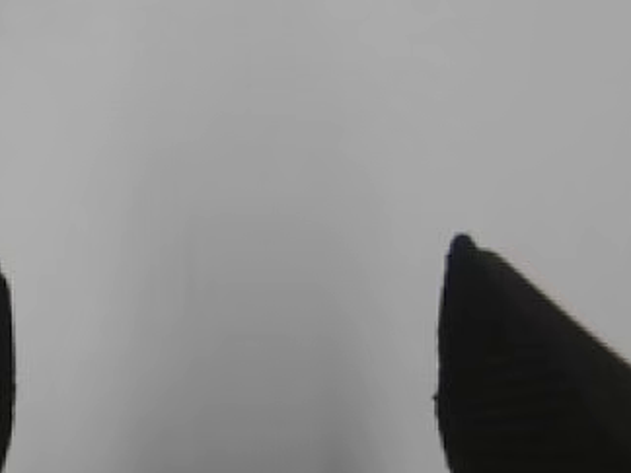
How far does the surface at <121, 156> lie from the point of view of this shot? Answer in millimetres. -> 385 millimetres
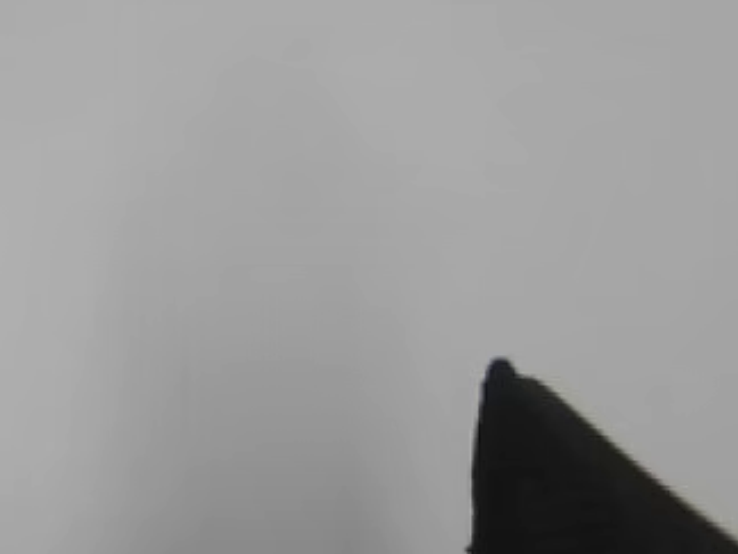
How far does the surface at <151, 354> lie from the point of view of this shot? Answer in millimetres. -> 368 millimetres
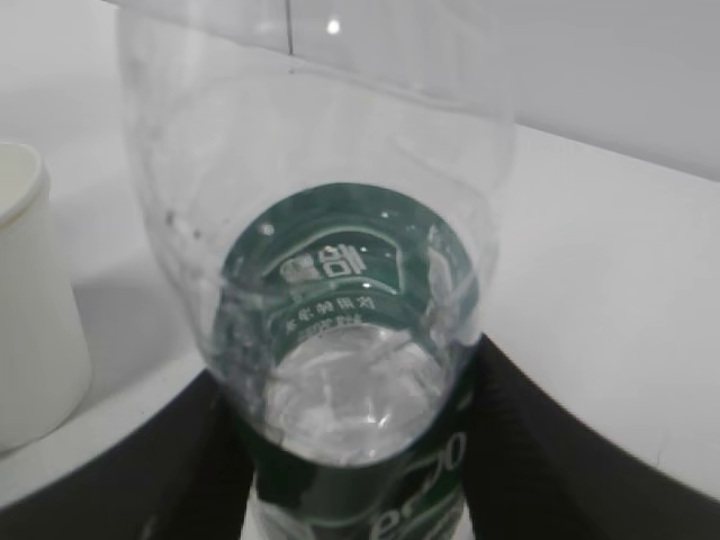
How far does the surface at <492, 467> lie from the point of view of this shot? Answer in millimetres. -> 93 millimetres
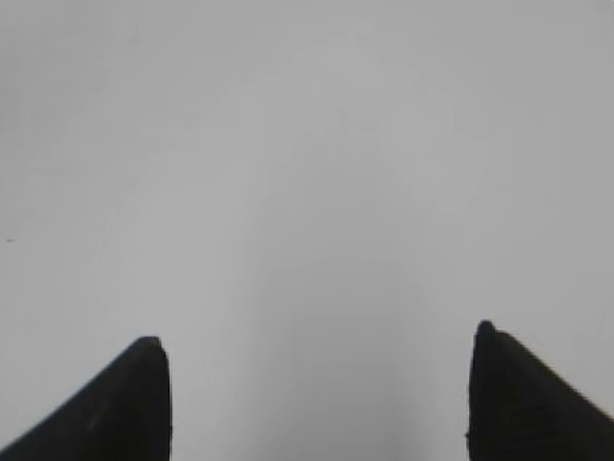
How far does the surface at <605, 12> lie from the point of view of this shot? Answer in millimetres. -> 559 millimetres
